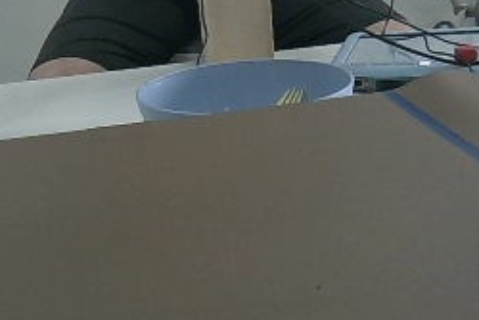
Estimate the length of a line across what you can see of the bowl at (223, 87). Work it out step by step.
Actual size ≈ 19.8 cm
Edge pixels: (136, 97), (349, 73)
Size in pixels = √((349 - 136)² + (97 - 73)²) = 214 px
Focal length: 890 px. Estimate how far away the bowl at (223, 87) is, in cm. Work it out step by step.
Depth = focal length × actual size / size in pixels = 890 × 19.8 / 214 = 82.3 cm
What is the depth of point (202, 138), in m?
0.644
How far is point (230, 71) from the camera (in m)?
0.891
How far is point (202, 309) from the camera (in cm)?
40.2
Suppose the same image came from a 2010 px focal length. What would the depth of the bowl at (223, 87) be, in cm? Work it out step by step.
Depth = focal length × actual size / size in pixels = 2010 × 19.8 / 214 = 186.0 cm
